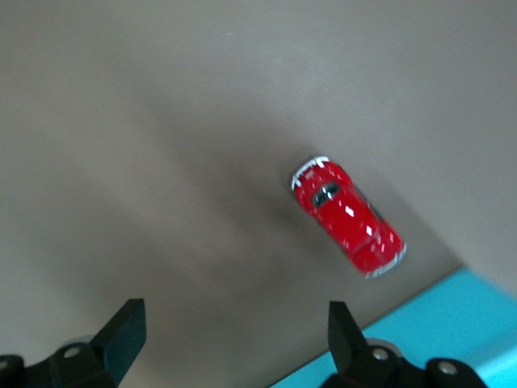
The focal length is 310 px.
Question: Report the horizontal and vertical correction that brings the gripper in line with the toy.
Answer: right by 7.7 cm, up by 3.5 cm

Question: The toy: how far in front of the fingers, along the direction the hand points?
Answer: 7.5 cm

